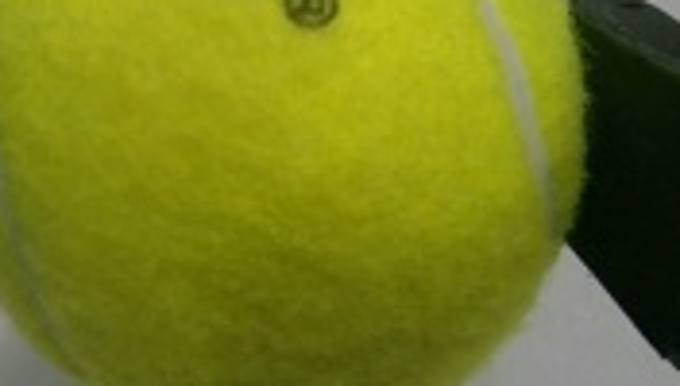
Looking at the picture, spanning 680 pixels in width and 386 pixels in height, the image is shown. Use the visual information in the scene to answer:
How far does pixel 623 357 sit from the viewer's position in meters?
0.200

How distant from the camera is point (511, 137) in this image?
82 millimetres

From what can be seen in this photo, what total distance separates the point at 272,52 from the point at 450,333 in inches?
1.26

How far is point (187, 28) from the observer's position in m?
0.073

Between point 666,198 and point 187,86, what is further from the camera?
point 666,198

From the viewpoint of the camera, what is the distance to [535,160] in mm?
84

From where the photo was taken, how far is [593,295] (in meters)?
0.202

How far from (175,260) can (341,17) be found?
26 millimetres

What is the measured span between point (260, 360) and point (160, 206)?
0.018 metres

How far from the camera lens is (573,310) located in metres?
0.199

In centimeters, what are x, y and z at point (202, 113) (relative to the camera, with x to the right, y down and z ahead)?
(-1.2, -0.7, 7.2)

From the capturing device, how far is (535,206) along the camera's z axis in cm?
8.5

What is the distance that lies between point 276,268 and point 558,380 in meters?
0.132

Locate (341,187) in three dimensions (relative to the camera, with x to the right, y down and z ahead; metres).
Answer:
(0.000, -0.001, 0.074)

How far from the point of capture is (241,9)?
7.3cm

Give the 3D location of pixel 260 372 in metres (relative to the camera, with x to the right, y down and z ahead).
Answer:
(-0.008, 0.017, 0.081)

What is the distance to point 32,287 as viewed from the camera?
8.2 cm

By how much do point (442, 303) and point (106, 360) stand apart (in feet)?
0.108
